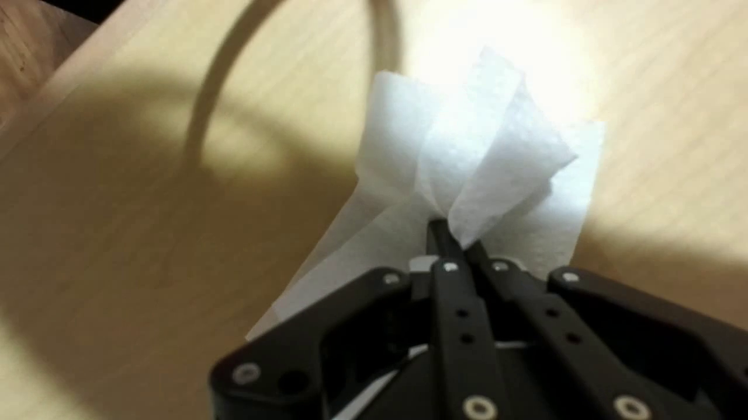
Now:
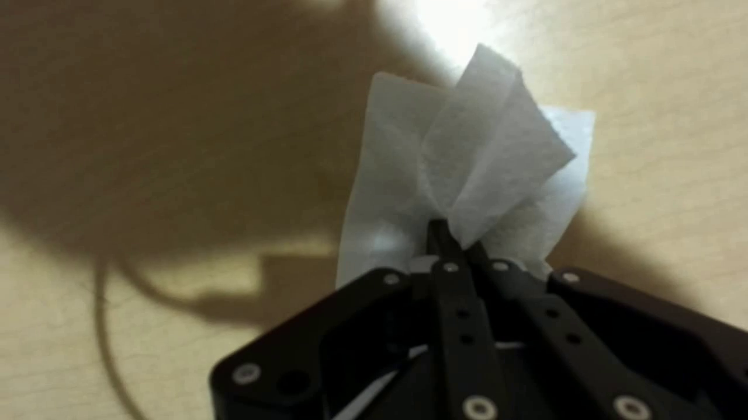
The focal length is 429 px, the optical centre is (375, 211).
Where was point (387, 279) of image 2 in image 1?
on the gripper
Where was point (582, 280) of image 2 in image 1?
on the gripper
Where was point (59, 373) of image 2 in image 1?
out of view
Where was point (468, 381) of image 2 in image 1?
on the gripper
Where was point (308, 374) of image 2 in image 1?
on the gripper
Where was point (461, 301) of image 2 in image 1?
on the gripper
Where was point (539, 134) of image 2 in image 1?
moved
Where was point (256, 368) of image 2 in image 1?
on the gripper
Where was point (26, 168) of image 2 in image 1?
out of view
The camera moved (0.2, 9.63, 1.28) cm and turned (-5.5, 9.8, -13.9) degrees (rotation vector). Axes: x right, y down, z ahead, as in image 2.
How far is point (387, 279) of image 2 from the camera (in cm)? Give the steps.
In image 1: it moves with the camera, so can't triangulate
Depth by eye ≈ 12.0 cm
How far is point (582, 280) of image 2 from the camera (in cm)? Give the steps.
In image 1: it moves with the camera, so can't triangulate
Depth by eye ≈ 11.8 cm
